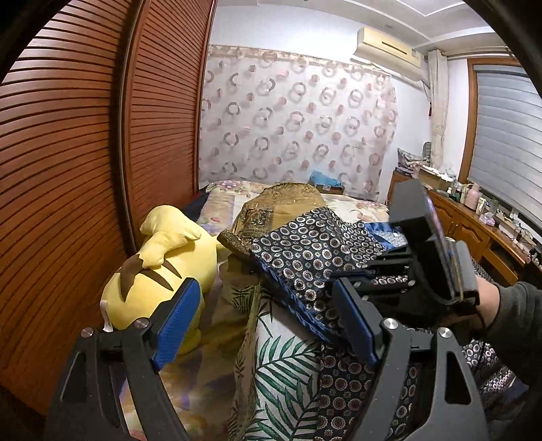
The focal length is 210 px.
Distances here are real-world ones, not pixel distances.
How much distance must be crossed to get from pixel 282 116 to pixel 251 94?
15.41 inches

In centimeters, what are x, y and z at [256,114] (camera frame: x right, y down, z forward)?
(-9.6, -114.3, 189.0)

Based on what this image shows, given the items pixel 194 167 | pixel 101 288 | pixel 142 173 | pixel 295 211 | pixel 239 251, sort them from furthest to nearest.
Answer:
pixel 194 167, pixel 142 173, pixel 101 288, pixel 295 211, pixel 239 251

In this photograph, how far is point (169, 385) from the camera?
1.051 feet

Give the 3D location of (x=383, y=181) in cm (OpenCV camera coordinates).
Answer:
(140.2, -55.4, 216.6)

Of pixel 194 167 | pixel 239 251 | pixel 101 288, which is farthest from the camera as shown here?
pixel 194 167

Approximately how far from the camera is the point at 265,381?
17.1cm

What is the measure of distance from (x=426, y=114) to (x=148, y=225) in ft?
9.69

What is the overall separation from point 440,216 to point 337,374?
73.84 inches

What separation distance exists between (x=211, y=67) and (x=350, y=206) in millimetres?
1914

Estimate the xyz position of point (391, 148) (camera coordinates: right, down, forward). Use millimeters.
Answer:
(1455, -925, 1997)

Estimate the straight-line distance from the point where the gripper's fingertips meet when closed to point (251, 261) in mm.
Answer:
150

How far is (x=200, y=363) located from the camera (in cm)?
38.5

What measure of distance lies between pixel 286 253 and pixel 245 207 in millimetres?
176

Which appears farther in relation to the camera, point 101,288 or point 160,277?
point 101,288

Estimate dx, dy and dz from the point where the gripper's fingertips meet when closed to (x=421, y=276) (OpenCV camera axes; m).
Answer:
(0.133, 0.006, 0.008)

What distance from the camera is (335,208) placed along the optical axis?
133.3cm

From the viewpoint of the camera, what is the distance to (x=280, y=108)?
1859mm

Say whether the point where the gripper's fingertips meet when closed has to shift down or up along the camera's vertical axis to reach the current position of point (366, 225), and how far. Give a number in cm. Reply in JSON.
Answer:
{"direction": "up", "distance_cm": 4.3}

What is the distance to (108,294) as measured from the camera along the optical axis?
33.5 cm

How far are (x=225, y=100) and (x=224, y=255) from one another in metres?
1.84

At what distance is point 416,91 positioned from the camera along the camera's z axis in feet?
5.28

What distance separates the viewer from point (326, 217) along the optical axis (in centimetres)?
36.9

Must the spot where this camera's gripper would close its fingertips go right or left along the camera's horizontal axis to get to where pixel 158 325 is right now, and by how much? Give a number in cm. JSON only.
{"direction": "left", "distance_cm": 4.5}

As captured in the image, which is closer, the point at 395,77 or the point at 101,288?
the point at 101,288

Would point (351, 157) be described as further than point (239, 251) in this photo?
Yes

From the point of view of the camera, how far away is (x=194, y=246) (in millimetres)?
530
